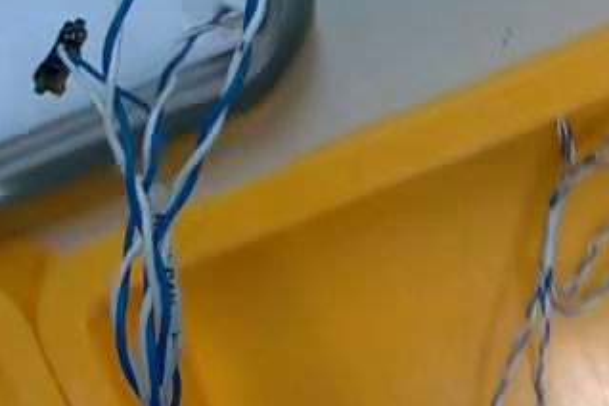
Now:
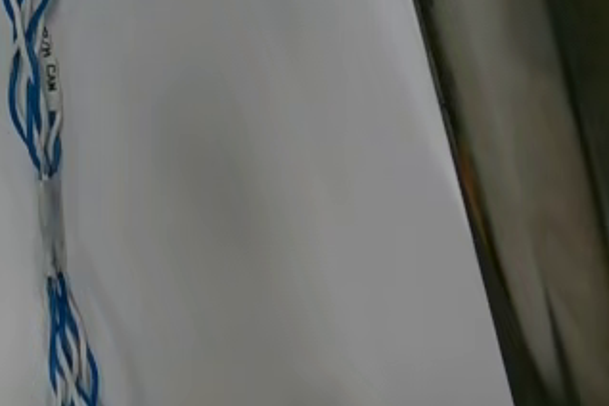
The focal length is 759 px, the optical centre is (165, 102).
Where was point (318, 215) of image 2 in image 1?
out of view
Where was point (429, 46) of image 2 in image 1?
out of view
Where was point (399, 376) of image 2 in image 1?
out of view
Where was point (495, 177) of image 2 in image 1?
out of view
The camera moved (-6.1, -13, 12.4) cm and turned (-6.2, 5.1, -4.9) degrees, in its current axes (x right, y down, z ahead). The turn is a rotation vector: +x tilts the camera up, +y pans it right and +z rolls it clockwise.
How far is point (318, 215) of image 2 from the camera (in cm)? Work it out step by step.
Match in image 1: out of view, so can't triangulate
Depth ~ 13.7 cm
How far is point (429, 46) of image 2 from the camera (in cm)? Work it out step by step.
Match in image 1: out of view, so can't triangulate
Depth ~ 13.1 cm
